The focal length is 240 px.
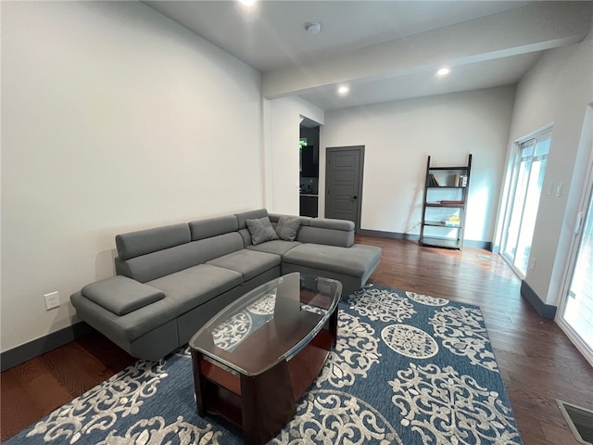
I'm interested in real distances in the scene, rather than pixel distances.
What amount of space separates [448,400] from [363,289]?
1.51 meters

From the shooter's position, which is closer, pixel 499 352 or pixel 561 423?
pixel 561 423

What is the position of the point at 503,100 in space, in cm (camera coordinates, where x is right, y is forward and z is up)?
(365, 431, 215)

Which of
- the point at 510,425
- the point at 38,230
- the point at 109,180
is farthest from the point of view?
the point at 109,180

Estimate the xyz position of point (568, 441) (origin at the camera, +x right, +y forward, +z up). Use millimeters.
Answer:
(1426, 1282, -1149)

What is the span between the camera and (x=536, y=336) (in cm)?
212

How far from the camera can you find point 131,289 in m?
1.85

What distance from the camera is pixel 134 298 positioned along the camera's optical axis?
173cm

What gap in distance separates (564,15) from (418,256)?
3.23 meters

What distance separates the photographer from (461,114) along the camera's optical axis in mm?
4621

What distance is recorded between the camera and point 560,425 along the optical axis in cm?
136

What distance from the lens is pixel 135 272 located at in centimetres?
213

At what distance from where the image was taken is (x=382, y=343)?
1995 mm

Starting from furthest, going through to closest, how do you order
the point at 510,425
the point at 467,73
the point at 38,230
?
the point at 467,73 > the point at 38,230 > the point at 510,425

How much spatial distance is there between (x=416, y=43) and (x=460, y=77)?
1.68 meters

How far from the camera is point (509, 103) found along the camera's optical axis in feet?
14.1

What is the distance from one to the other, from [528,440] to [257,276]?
2.19 metres

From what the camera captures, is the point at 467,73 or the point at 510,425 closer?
the point at 510,425

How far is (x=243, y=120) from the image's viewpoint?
11.9 feet

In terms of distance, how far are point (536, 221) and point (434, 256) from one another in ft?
5.27

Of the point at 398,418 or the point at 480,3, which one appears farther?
the point at 480,3

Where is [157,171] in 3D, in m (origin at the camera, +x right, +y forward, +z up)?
(-1.47, 2.58, 0.54)

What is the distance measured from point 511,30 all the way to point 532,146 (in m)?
2.01
